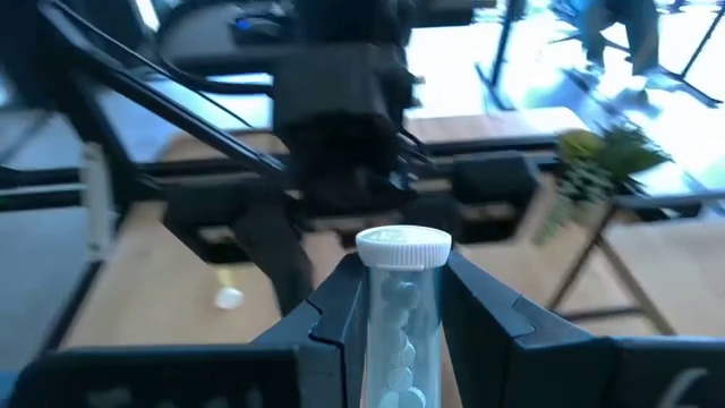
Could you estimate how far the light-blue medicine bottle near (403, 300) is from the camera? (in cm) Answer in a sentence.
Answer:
Relative to the camera, the light-blue medicine bottle near (403, 300) sits at a depth of 9.5 centimeters.
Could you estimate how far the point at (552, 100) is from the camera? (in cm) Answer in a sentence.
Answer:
Relative to the camera, the point at (552, 100) sits at a depth of 243.0 centimeters.
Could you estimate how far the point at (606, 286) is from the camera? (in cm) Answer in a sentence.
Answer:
Relative to the camera, the point at (606, 286) sits at a depth of 43.6 centimeters.
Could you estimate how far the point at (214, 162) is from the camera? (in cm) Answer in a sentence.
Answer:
Relative to the camera, the point at (214, 162) sits at a depth of 57.8 centimeters.
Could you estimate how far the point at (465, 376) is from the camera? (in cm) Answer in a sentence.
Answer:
Relative to the camera, the point at (465, 376) sits at a depth of 8.1 centimeters.
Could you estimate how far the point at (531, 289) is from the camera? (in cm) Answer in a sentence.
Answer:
Relative to the camera, the point at (531, 289) sits at a depth of 43.4 centimeters.
